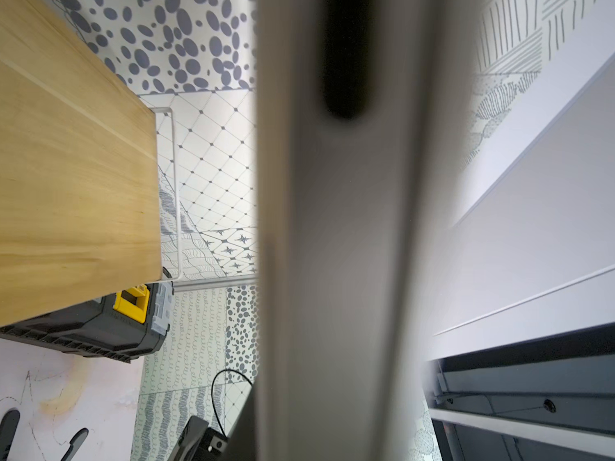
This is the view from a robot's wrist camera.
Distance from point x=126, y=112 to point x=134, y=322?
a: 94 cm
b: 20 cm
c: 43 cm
c
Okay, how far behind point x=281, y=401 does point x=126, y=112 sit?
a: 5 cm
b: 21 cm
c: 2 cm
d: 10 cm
b
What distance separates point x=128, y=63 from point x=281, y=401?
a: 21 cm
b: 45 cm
b
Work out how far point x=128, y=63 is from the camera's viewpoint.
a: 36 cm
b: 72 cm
a
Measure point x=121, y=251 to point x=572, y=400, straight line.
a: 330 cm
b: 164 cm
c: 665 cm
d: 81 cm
a
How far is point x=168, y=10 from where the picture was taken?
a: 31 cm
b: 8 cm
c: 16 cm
a
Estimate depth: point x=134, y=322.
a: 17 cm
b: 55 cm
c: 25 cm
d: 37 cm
b
